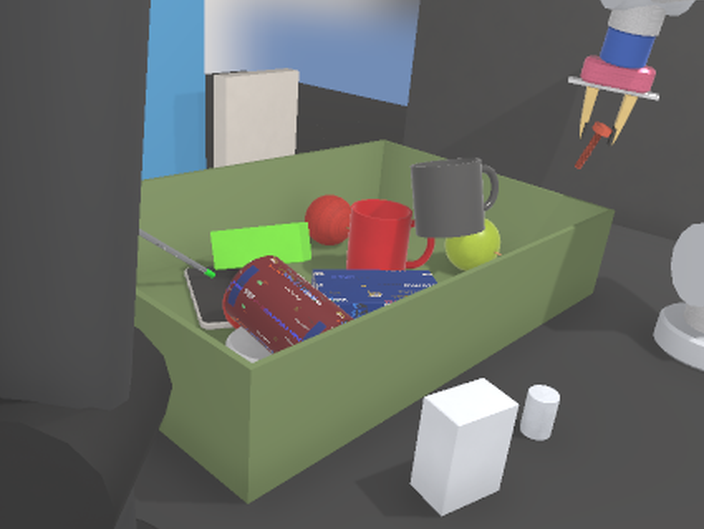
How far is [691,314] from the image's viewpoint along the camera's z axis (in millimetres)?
771

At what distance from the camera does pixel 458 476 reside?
0.500 meters

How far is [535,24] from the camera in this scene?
1190mm

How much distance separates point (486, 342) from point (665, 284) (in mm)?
404

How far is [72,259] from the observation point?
10.85 inches

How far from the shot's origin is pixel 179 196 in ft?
2.794

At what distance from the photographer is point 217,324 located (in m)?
0.735

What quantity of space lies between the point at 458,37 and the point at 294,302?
86.4 cm

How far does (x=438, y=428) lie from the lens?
496 mm

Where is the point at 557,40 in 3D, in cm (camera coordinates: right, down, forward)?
(35.6, -38.6, 117.7)

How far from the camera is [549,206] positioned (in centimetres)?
93.0

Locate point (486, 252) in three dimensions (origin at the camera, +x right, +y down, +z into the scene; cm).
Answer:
(18.0, -1.5, 90.2)

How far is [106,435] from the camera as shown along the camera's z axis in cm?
31.0

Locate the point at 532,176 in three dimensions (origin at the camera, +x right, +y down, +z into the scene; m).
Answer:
(0.340, -0.164, 1.269)
